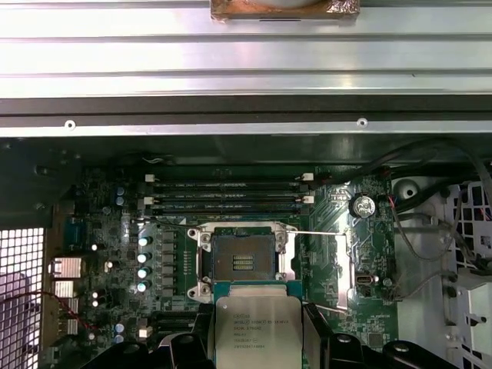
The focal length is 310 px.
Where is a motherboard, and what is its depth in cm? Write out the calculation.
Location: (156, 232)
Opposite edges: (55, 261), (394, 252)
Size in pixels = √((394 − 55)² + (261 − 252)²) = 339 px
Real size ≈ 30.4 cm
Depth = focal length × real size ÷ size in pixels = 310 × 30.4 ÷ 339 = 27.8 cm
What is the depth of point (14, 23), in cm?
32.4
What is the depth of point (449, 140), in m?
0.188
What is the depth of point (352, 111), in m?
0.143
